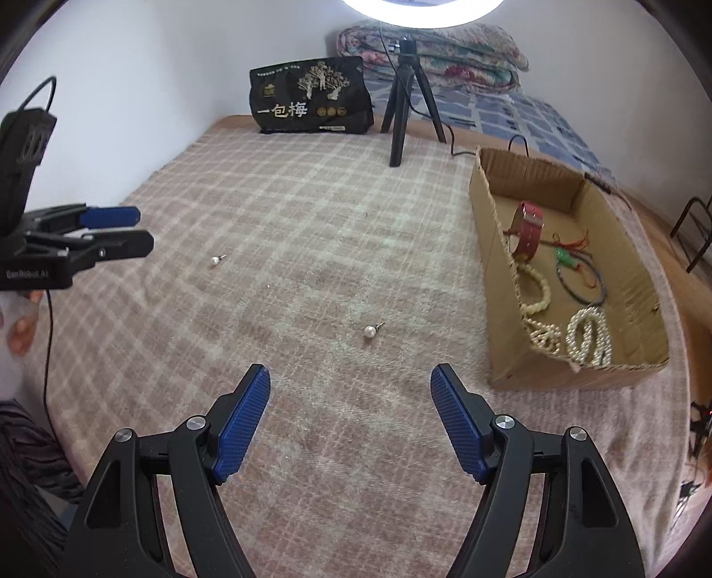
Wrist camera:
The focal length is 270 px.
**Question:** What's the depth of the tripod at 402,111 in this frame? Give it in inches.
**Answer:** Maybe 12.5 in.

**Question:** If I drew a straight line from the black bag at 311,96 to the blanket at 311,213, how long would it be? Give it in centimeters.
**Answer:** I'd say 28.5 cm.

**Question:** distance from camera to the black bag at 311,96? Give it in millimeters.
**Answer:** I'd estimate 391 mm.

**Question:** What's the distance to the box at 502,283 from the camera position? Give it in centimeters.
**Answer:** Somewhere near 16.4 cm.

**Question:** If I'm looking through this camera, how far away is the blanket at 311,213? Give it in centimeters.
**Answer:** 29.0 cm.

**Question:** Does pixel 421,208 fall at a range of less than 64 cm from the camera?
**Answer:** yep

